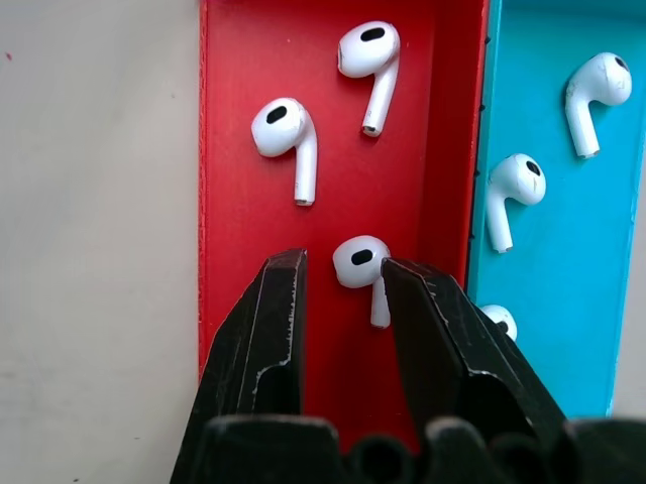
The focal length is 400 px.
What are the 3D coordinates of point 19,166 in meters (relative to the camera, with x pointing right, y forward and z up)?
(-0.090, 0.119, 0.023)

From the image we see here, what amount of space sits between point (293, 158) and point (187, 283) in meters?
0.052

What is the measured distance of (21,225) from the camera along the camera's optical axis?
12.0cm

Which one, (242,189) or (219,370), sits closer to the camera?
(219,370)

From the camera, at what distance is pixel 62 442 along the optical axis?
127mm

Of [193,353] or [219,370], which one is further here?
[193,353]

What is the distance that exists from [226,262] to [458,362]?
85 millimetres

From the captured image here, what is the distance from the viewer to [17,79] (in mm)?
118

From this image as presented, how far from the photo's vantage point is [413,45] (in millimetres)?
133

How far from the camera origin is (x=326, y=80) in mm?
131

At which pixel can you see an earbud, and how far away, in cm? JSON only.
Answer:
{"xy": [362, 263], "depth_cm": 12.8}

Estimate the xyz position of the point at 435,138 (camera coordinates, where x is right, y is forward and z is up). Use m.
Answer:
(0.038, 0.131, 0.034)

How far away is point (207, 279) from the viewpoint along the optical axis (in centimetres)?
12.9

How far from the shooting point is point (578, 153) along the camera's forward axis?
0.138 m

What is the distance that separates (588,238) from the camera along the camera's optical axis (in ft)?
0.465

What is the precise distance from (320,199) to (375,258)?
0.088 ft

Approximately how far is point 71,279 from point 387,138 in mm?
110
